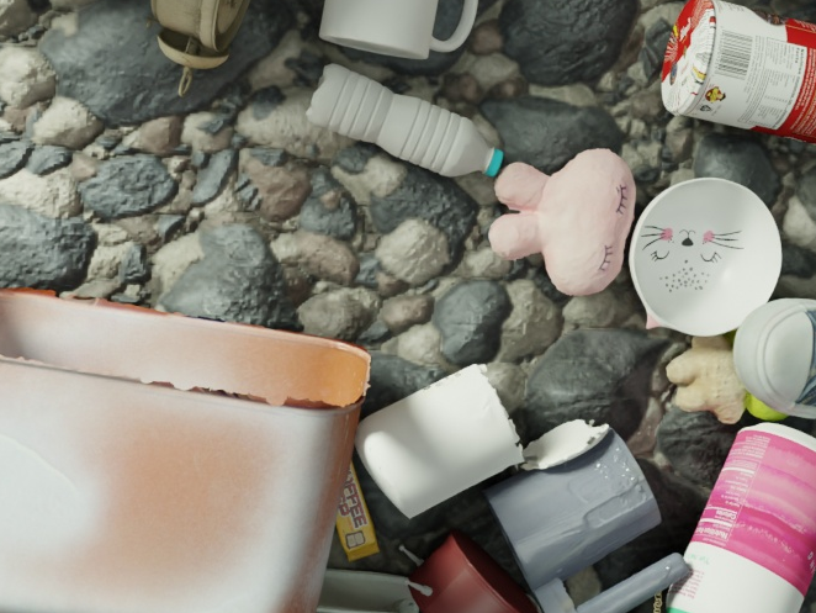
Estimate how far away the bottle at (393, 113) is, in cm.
78.6
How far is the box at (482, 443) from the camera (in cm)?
80.0
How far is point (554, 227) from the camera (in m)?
0.786
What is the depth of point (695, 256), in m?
0.812
